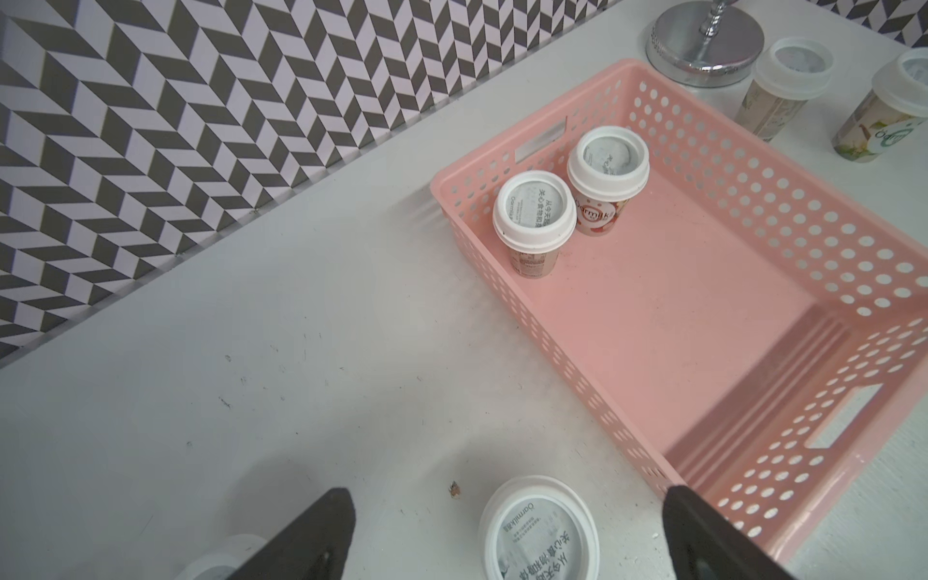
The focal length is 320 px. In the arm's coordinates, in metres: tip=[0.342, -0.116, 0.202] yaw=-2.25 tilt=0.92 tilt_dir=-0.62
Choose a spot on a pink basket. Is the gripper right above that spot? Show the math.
Pink basket: pixel (726, 325)
Spot straight below the gripper: (504, 484)
Offset right in the picture ≈ 0.210 m
Offset up in the picture ≈ 0.124 m
Picture right, in the arm's axes = (cos(yaw), sin(yaw)) = (cos(-2.25), sin(-2.25)) = (-0.628, -0.778)
Picture up, in the arm's axes = (-sin(yaw), cos(yaw)) = (0.778, -0.628)
Move = offset right · picture right + offset up · picture up = 0.210 · (-0.628, -0.778) + 0.124 · (0.778, -0.628) = (-0.035, -0.241) m
Target = tip + move = (0.342, -0.116) + (-0.035, -0.241) = (0.307, -0.357) m
Length of the move = √((-0.035)² + (-0.241)²) = 0.244 m
Lined up (within 0.02 m)? 0.244 ≥ 0.02, so no
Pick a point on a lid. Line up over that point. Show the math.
Lid: pixel (536, 208)
Spot straight below the gripper: (504, 484)
Offset right in the picture ≈ 0.034 m
Offset up in the picture ≈ 0.200 m
Picture right, in the arm's axes = (cos(yaw), sin(yaw)) = (cos(-2.25), sin(-2.25)) = (-0.628, -0.778)
Picture up, in the arm's axes = (-sin(yaw), cos(yaw)) = (0.778, -0.628)
Move = offset right · picture right + offset up · picture up = 0.034 · (-0.628, -0.778) + 0.200 · (0.778, -0.628) = (0.134, -0.152) m
Target = tip + move = (0.342, -0.116) + (0.134, -0.152) = (0.476, -0.268) m
Length of the move = √(0.134² + (-0.152)²) = 0.203 m
Lined up before moving (within 0.02 m)? 0.203 ≥ 0.02, so no
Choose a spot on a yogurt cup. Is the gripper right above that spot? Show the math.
Yogurt cup: pixel (607, 164)
Spot straight below the gripper: (504, 484)
Offset right in the picture ≈ 0.103 m
Offset up in the picture ≈ 0.250 m
Picture right, in the arm's axes = (cos(yaw), sin(yaw)) = (cos(-2.25), sin(-2.25)) = (-0.628, -0.778)
Picture up, in the arm's axes = (-sin(yaw), cos(yaw)) = (0.778, -0.628)
Move = offset right · picture right + offset up · picture up = 0.103 · (-0.628, -0.778) + 0.250 · (0.778, -0.628) = (0.130, -0.237) m
Target = tip + move = (0.342, -0.116) + (0.130, -0.237) = (0.472, -0.353) m
Length of the move = √(0.130² + (-0.237)²) = 0.270 m
Lined up (within 0.02 m)? 0.270 ≥ 0.02, so no
